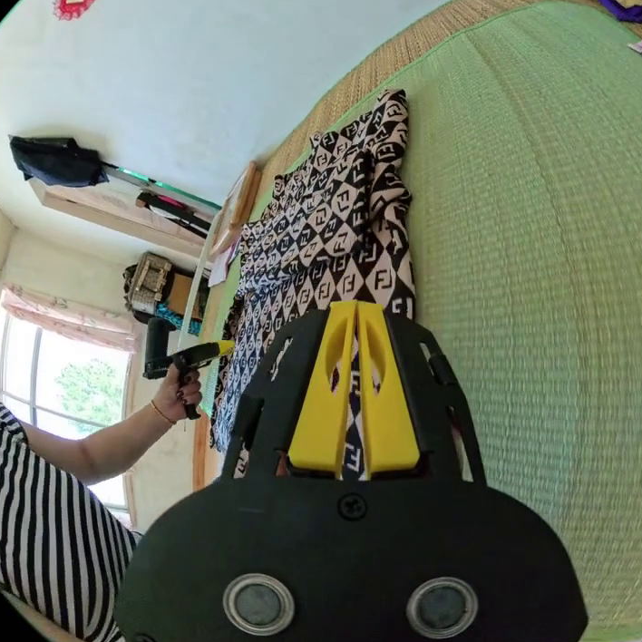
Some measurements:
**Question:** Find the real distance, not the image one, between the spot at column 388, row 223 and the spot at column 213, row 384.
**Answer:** roughly 0.608 m

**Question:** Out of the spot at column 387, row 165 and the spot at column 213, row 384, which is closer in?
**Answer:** the spot at column 387, row 165

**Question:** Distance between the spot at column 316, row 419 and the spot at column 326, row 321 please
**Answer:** roughly 0.044 m

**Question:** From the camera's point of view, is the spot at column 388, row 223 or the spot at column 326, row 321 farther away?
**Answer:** the spot at column 388, row 223

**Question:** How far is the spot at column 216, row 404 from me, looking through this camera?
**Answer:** roughly 0.541 m

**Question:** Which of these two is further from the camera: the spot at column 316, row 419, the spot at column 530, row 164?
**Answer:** the spot at column 530, row 164

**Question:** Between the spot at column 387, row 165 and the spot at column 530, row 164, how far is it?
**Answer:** roughly 0.136 m

